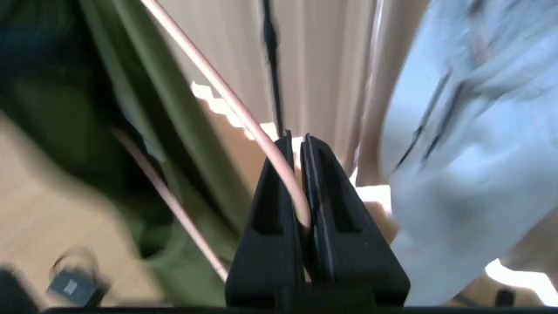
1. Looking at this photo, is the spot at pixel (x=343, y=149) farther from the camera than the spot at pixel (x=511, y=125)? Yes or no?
Yes
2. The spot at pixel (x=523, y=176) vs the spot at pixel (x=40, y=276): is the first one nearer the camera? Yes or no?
Yes
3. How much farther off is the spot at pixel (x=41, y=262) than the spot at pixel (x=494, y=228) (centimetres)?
96.2 centimeters
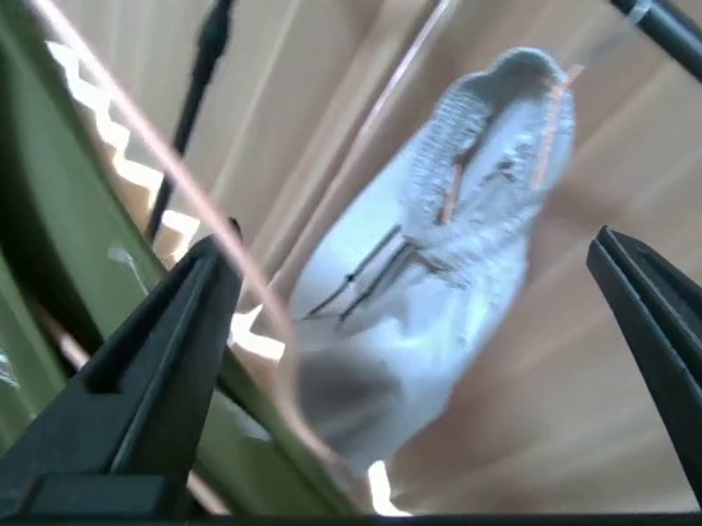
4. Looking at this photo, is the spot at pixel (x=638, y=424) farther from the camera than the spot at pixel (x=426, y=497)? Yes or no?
No
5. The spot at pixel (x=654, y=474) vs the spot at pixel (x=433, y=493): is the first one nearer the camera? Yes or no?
Yes
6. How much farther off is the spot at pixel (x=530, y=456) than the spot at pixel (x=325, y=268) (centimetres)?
26.5 centimeters
